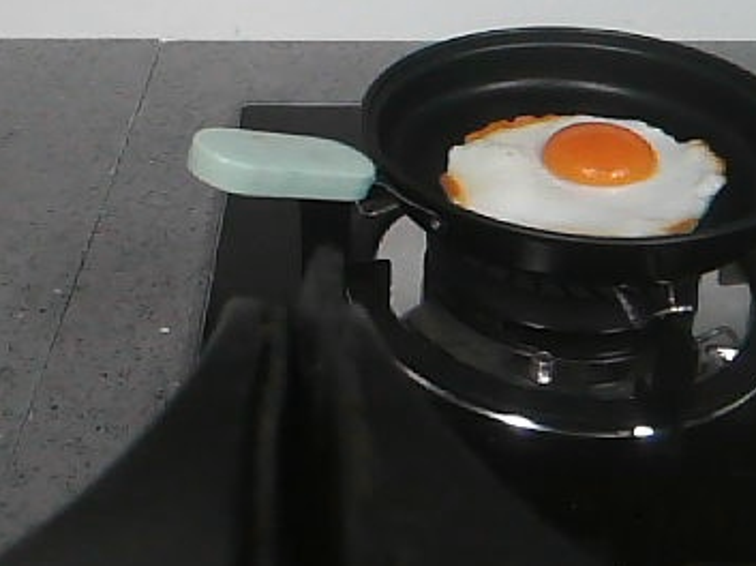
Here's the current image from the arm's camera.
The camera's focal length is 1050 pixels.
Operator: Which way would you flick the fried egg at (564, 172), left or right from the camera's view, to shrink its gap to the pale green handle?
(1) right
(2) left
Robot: 2
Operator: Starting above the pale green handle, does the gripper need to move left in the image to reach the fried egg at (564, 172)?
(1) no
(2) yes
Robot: 1
